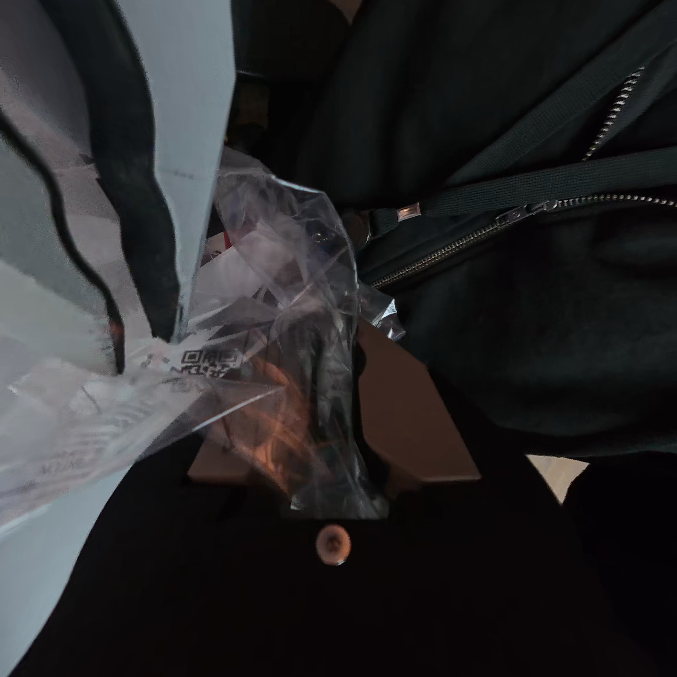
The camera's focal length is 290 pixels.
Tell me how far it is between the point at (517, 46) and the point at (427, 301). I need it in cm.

13.5 cm

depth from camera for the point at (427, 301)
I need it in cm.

20.9 cm

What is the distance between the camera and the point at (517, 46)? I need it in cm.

14.5 cm

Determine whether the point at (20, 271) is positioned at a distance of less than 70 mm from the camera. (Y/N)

Y

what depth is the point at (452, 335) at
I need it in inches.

8.3 in

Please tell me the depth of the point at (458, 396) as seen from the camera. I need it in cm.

8.5 cm

